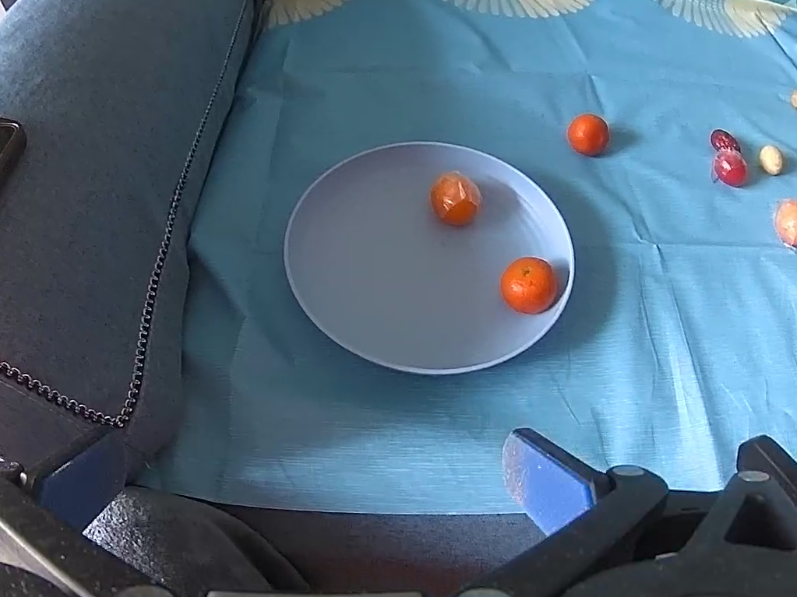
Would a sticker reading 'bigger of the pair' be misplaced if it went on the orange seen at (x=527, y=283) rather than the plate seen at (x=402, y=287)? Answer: yes
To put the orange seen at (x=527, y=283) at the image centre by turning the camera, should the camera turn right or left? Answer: right
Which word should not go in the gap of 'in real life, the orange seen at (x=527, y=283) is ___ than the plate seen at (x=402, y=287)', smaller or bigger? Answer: bigger
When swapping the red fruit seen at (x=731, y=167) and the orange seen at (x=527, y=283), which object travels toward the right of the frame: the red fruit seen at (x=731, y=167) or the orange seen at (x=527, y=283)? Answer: the orange
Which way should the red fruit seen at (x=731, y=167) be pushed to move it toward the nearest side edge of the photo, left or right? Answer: right
